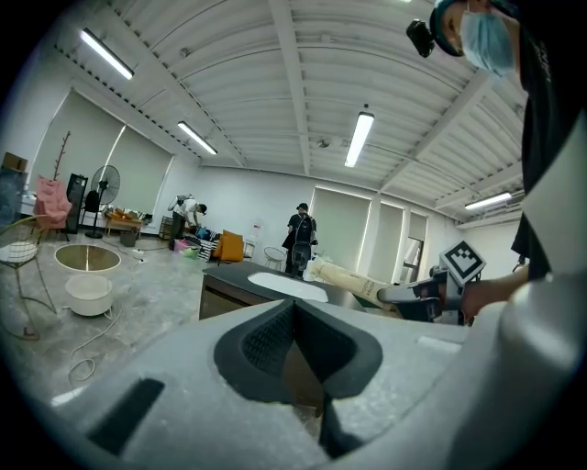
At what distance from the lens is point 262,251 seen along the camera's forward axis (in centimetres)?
360.4

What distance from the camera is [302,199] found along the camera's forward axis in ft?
12.101

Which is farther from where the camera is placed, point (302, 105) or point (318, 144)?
point (318, 144)

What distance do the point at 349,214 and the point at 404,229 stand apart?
1.634m

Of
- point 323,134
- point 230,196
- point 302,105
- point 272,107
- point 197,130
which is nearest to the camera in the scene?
point 302,105

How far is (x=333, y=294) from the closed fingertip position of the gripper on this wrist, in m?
0.791

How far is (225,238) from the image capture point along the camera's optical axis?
2213 millimetres

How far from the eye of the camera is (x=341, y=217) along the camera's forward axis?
3490mm

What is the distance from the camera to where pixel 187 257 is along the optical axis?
280.7 centimetres

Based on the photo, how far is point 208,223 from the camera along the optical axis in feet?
12.830

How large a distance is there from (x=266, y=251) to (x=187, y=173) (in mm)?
3899

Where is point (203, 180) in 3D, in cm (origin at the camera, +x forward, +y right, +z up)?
(418.9, -317.0, 183.9)

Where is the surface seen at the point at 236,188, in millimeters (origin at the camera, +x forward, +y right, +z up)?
(3976, -1764, 1358)

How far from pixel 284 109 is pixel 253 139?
1219mm

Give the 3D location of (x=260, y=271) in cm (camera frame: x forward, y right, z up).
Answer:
(91.3, -22.2, -26.4)

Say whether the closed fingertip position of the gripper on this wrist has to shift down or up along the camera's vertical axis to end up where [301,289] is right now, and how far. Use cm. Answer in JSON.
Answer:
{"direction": "down", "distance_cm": 27.8}

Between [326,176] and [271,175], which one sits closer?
[326,176]

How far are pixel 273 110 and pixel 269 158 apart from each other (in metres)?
1.661

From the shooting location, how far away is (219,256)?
214.5 centimetres

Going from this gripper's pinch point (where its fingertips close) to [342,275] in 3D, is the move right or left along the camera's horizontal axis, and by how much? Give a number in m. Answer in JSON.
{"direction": "right", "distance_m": 0.099}

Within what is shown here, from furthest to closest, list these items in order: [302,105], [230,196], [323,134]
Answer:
1. [230,196]
2. [323,134]
3. [302,105]

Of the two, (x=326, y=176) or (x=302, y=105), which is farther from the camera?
(x=326, y=176)

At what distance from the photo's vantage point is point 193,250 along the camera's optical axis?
288.4 cm

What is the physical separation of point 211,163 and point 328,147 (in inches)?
155.91

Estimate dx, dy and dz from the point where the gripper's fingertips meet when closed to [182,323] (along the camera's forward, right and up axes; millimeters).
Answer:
(861, -1079, -823)

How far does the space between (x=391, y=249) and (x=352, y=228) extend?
124.9 centimetres

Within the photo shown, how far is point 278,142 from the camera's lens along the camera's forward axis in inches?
108.89
